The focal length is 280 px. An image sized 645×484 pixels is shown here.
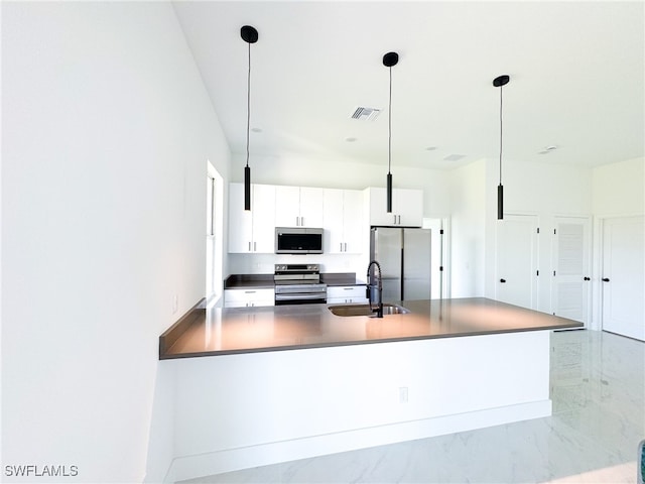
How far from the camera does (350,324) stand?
201 cm

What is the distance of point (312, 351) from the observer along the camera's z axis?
1.91 meters

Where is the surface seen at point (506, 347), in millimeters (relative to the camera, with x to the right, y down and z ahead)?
(1532, 877, 2307)

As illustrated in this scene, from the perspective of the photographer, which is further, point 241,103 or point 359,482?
point 241,103

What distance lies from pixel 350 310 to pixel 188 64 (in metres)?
2.36

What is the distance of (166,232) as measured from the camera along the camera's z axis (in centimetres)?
156

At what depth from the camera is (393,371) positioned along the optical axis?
206 cm

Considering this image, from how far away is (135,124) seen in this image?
1191 millimetres

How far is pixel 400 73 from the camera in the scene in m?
2.24

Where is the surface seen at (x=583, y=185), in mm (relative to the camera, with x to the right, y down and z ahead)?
(4703, -1028, 5000)

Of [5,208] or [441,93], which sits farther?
[441,93]

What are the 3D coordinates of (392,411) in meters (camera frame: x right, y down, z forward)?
(0.52, 1.27, 2.07)

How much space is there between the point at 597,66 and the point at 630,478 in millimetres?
2896

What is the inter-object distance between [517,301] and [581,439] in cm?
289

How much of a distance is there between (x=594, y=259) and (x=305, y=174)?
5.46m

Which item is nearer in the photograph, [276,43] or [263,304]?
[276,43]

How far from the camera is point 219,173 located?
10.5ft

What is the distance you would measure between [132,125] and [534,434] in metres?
3.34

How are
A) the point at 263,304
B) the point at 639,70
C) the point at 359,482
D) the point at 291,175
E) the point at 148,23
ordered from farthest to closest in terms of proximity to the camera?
1. the point at 291,175
2. the point at 263,304
3. the point at 639,70
4. the point at 359,482
5. the point at 148,23

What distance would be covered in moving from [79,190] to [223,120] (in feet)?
8.79

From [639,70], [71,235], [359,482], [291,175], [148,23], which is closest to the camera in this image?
[71,235]

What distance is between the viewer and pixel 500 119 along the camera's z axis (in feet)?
9.98

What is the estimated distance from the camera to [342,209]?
14.6ft
